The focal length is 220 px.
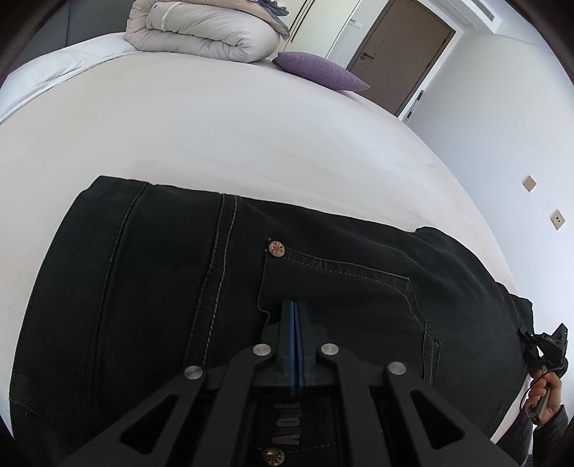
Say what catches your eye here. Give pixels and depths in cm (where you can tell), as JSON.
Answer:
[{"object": "white bed", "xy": [250, 143], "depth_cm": 21.9}, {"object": "rolled pale duvet", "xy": [204, 32]}, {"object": "purple cushion", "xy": [319, 70], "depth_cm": 67.5}, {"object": "back pocket", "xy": [344, 298], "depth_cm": 12.6}, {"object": "brown door", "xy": [398, 54]}, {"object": "black jeans", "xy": [250, 287], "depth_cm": 10.9}]

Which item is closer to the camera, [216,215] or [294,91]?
[216,215]

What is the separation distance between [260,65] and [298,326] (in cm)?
91.0

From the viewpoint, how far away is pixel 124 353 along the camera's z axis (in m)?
0.069

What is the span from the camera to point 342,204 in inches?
8.30

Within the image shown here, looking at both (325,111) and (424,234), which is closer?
(424,234)

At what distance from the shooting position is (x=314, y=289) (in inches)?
4.79

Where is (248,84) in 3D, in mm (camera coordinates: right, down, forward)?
(-86, -362, 384)

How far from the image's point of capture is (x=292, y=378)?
6.4cm

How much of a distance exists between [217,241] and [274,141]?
0.585 ft

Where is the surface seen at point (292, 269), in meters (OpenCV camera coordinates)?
(0.003, 0.012, 0.123)

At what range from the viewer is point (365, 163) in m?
0.309

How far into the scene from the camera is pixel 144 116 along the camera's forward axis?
7.37 inches

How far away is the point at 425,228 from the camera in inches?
8.97

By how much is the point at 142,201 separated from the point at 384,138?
587mm

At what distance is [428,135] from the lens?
1685mm

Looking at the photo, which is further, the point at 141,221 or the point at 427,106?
the point at 427,106

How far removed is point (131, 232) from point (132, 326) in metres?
0.048
